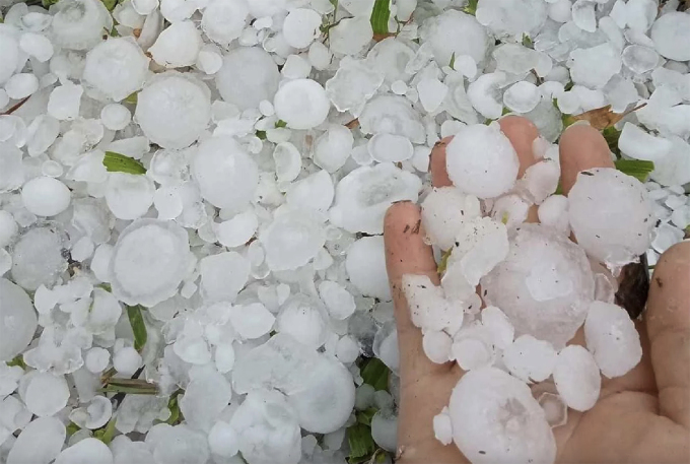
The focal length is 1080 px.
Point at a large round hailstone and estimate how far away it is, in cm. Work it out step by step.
Position in the image: (542, 284)
Endpoints: (524, 224), (560, 347)
Apparent size = sqrt((560 - 524)**2 + (347 - 224)**2) = 128 px
True size ~ 4.2 cm
Distance = focal length * true size / apparent size = 1080 * 4.2 / 128 = 35.4 cm
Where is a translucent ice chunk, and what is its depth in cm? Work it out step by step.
Position in the image: (610, 215)
Endpoints: (591, 170), (629, 261)
Apparent size = sqrt((629 - 591)**2 + (261 - 170)**2) = 99 px
True size ~ 3.3 cm
Distance = focal length * true size / apparent size = 1080 * 3.3 / 99 = 36.0 cm
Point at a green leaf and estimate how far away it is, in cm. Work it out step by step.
Position in the image: (137, 326)
Endpoints: (134, 306), (140, 351)
Apparent size = sqrt((140 - 134)**2 + (351 - 306)**2) = 45 px
True size ~ 1.7 cm
Distance = focal length * true size / apparent size = 1080 * 1.7 / 45 = 40.8 cm
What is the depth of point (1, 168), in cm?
39.7
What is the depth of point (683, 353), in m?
0.33
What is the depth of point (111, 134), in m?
0.41
